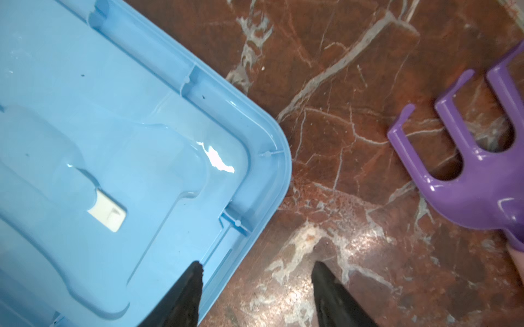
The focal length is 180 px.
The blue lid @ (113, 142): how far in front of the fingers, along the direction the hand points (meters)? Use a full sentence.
Ignoring sideways offset, the blue lid @ (113, 142) is ahead of the fingertips along the gripper's axis by 0.065 meters.
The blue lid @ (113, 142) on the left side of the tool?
yes
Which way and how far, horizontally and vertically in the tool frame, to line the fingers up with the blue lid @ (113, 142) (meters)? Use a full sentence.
The alignment correction needed for the blue lid @ (113, 142) in the gripper frame is 0.101 meters left and 0.041 meters up.
